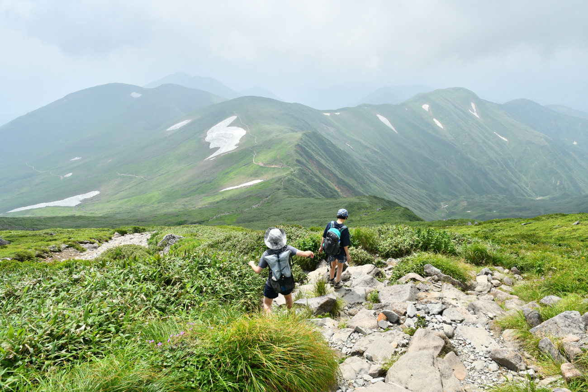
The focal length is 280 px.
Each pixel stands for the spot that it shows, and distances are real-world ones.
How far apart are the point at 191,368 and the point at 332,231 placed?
21.2ft

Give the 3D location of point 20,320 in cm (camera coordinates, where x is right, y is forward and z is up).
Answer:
(-564, 584, -257)

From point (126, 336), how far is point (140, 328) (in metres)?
0.33

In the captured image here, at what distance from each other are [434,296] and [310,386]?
5.48 meters

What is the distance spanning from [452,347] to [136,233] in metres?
56.8

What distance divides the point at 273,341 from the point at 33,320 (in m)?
5.19

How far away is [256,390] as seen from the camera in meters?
4.19

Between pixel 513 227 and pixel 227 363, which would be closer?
pixel 227 363

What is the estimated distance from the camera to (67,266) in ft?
42.5

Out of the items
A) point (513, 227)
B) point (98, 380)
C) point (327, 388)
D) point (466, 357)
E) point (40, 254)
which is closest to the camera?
point (98, 380)

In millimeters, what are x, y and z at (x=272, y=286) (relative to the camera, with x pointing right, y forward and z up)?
(-582, 7523, -2414)

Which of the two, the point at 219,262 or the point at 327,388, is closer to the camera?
the point at 327,388

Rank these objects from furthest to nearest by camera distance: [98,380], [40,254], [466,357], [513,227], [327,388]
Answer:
[513,227]
[40,254]
[466,357]
[327,388]
[98,380]

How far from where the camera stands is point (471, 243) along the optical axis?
49.5ft

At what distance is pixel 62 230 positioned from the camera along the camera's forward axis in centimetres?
6406

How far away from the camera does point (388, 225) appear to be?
1877 centimetres

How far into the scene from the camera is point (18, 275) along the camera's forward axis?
11367 millimetres

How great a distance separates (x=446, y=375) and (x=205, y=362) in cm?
437

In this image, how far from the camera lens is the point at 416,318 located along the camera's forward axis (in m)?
7.22

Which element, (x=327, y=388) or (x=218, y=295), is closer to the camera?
(x=327, y=388)

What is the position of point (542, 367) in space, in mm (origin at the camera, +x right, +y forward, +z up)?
(4559, 5207, -3150)

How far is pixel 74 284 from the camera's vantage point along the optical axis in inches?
328

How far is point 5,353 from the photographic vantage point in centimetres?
458
